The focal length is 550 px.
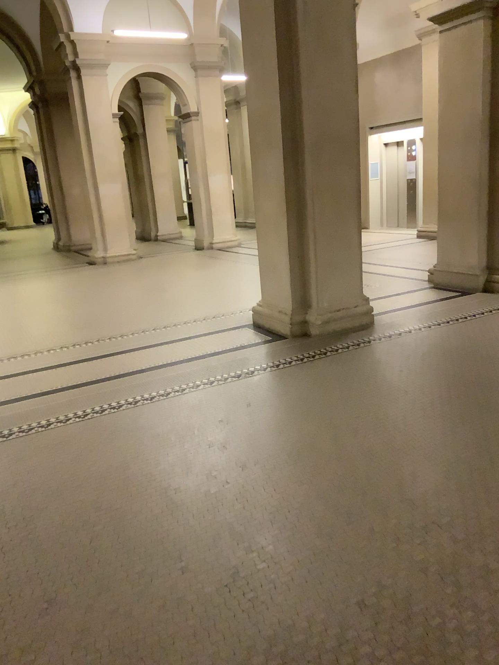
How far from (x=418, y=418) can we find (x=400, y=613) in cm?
162

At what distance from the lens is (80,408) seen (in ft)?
13.2

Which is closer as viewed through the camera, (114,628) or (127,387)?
(114,628)

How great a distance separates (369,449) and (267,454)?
0.57 meters

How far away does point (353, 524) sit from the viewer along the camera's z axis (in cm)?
244

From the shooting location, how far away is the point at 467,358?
4312 mm

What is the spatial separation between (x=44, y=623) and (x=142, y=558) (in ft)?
1.46

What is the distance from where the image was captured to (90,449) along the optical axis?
3.37 meters

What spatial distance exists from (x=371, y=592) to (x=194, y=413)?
6.47 feet

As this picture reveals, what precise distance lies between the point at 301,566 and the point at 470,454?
124cm

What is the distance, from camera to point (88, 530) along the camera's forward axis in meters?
2.57

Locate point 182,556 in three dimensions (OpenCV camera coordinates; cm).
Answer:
(-28, 97, 233)

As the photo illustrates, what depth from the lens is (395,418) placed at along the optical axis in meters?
3.44

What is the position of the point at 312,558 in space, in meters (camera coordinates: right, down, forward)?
(0.26, 0.95, 2.25)

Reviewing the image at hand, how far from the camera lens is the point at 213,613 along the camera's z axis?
79.3 inches

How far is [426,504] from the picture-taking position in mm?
2549

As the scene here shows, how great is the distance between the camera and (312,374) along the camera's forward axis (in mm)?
4355

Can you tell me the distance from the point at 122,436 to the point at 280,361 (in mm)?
1679

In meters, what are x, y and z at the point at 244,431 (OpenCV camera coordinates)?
(-0.03, 0.66, 3.45)
